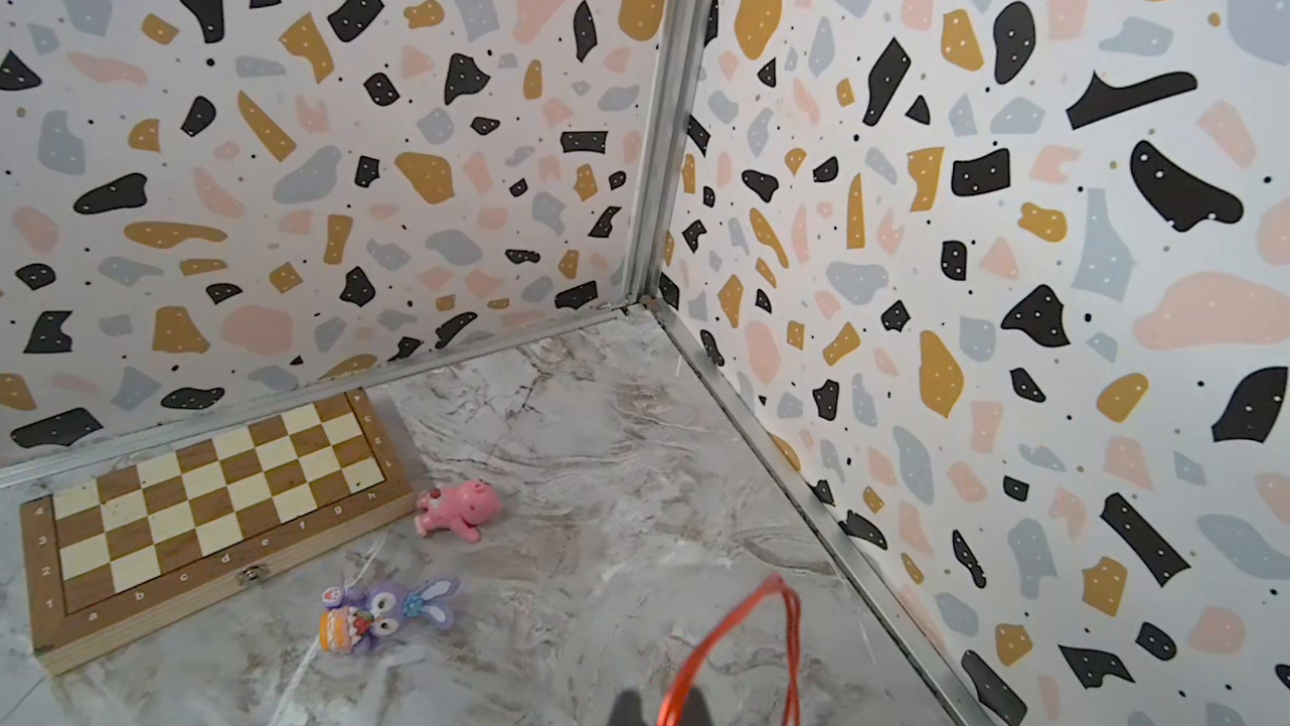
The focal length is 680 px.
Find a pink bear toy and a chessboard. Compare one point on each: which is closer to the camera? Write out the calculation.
Pink bear toy: pixel (456, 509), depth ≈ 55.0 cm
Chessboard: pixel (167, 534), depth ≈ 48.9 cm
Compare the depths: 48.9 < 55.0
Closer to the camera: chessboard
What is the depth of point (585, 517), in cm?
59.2
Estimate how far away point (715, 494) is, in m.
0.63
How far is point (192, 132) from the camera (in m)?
0.52
